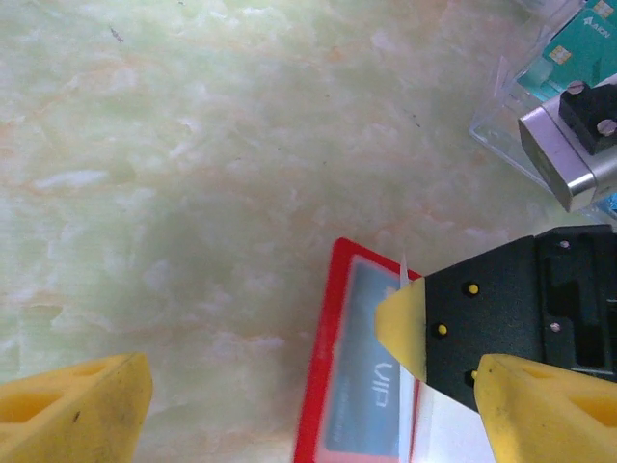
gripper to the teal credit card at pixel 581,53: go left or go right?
right
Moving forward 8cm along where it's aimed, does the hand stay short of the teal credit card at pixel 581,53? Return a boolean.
true
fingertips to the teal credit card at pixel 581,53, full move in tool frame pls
right by 16.9cm, then up by 5.5cm, then forward by 19.9cm
